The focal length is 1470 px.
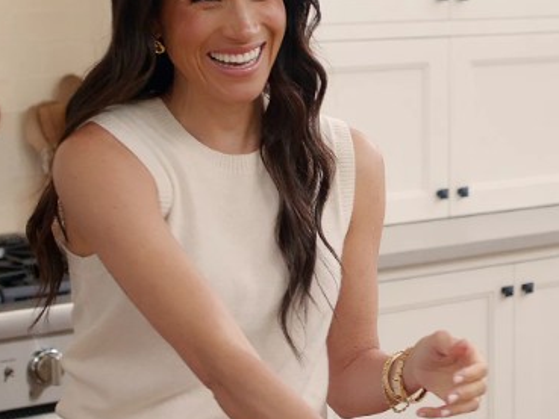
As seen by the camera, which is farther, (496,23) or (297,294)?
(496,23)

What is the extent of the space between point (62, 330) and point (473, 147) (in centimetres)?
124

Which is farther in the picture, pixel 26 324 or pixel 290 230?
pixel 26 324

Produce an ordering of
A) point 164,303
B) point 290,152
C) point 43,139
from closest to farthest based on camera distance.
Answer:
point 164,303, point 290,152, point 43,139

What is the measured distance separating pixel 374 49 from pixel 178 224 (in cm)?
156

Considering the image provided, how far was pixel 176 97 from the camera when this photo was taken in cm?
202

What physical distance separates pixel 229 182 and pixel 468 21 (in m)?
1.72

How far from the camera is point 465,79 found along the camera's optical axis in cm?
359

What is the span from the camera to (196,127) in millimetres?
2000

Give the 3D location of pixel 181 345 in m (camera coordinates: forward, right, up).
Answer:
(1.70, -0.11, -0.16)

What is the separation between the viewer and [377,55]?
134 inches

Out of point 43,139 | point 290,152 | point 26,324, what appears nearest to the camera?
point 290,152

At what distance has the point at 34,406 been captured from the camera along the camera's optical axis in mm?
2857

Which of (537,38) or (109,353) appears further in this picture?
(537,38)

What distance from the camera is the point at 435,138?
355 centimetres

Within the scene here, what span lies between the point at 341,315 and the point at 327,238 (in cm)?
14

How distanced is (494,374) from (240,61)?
1761mm

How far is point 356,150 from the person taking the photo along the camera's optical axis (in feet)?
6.92

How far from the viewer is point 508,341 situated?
137 inches

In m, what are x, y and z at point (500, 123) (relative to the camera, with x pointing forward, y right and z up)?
(3.69, 0.56, 0.22)

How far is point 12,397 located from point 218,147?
1028 millimetres

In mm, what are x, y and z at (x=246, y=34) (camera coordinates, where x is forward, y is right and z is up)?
(1899, -43, 227)

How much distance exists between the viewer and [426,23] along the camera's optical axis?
3489 mm
